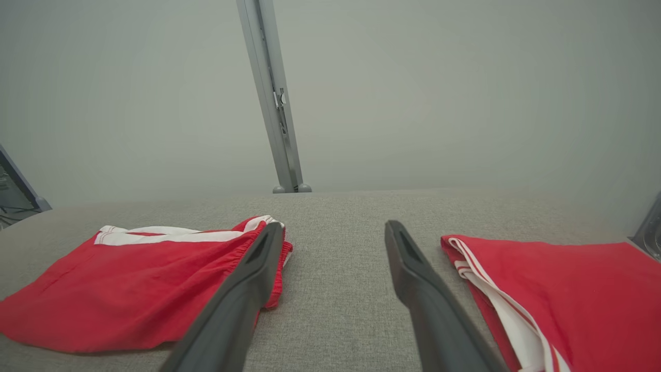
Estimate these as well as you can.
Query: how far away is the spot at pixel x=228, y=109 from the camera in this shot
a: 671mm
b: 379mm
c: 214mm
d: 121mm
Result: a
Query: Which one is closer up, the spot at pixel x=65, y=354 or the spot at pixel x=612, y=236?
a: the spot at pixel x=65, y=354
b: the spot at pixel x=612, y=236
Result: a
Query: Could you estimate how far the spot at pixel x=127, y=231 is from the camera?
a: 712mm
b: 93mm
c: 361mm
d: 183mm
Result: c
